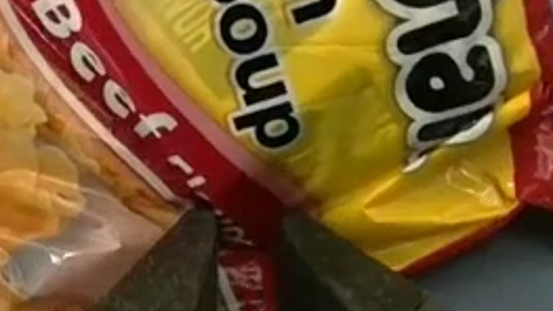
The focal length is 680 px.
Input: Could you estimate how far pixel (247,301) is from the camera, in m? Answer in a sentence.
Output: The picture puts pixel (247,301) at a depth of 0.102 metres.
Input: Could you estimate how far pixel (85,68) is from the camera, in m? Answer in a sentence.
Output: The picture puts pixel (85,68) at a depth of 0.086 metres.
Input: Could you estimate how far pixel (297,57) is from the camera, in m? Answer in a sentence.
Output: The picture puts pixel (297,57) at a depth of 0.088 metres.
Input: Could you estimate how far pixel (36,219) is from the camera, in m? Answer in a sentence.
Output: The picture puts pixel (36,219) at a depth of 0.090 metres.
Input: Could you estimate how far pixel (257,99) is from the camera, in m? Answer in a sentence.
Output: The picture puts pixel (257,99) at a depth of 0.089 metres.
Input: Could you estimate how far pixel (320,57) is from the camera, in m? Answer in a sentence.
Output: The picture puts pixel (320,57) at a depth of 0.088 metres.
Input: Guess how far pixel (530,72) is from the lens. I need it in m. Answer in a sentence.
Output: Seen from the camera, pixel (530,72) lies at a depth of 0.092 metres.
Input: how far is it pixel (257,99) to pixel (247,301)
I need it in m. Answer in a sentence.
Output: The distance separating pixel (257,99) and pixel (247,301) is roughly 0.032 metres.
